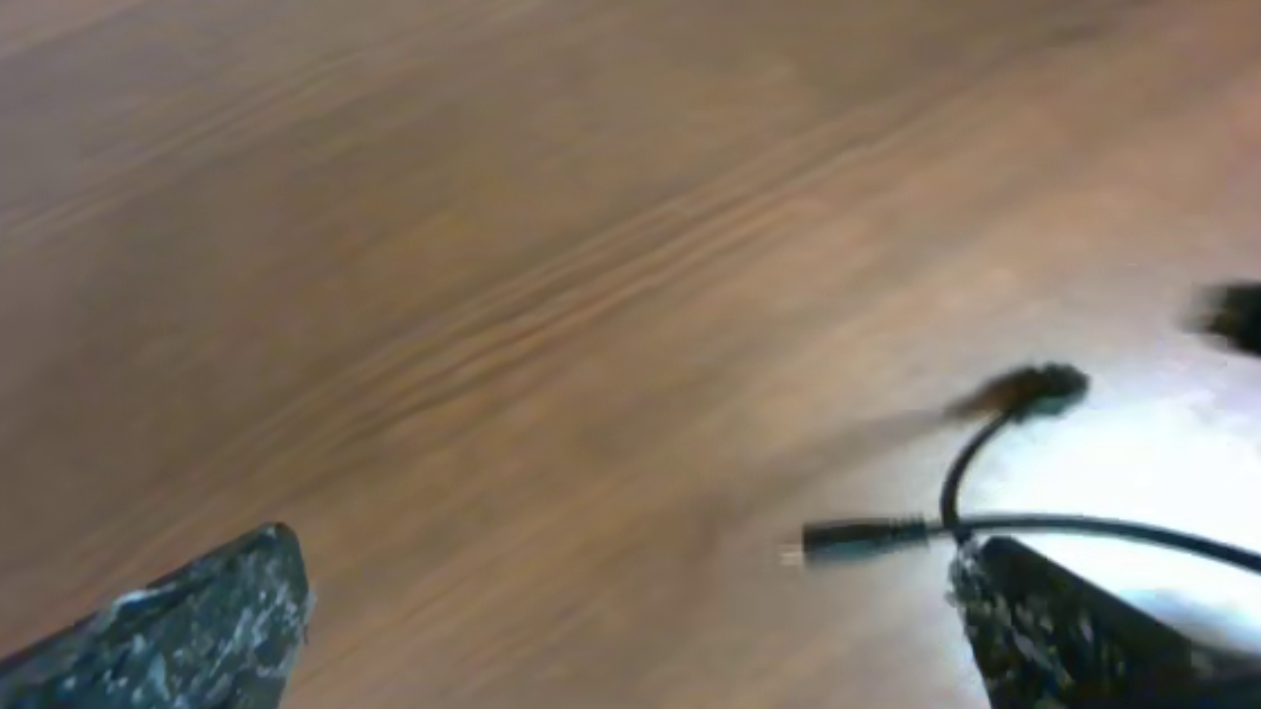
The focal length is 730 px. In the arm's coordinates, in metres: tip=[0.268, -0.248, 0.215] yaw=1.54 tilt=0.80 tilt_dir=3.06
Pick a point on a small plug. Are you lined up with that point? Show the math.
Small plug: pixel (865, 543)
Going straight down, the gripper lands at: (618, 572)
Offset right in the picture ~ 0.108 m
Offset up in the picture ~ 0.013 m
Picture right, in the arm's axes = (cos(yaw), sin(yaw)) = (cos(1.54), sin(1.54)) = (0.031, 1.000)
Picture up, in the arm's axes = (-sin(yaw), cos(yaw)) = (-1.000, 0.031)
Move = offset right * picture right + offset up * picture up = 0.108 * (0.031, 1.000) + 0.013 * (-1.000, 0.031) = (-0.010, 0.108) m
Goal = tip + move = (0.268, -0.248) + (-0.010, 0.108) = (0.258, -0.140) m
Distance to move = sqrt((-0.010)**2 + 0.108**2) = 0.108 m
Lined up (within 0.02 m)? 0.108 >= 0.02, so no
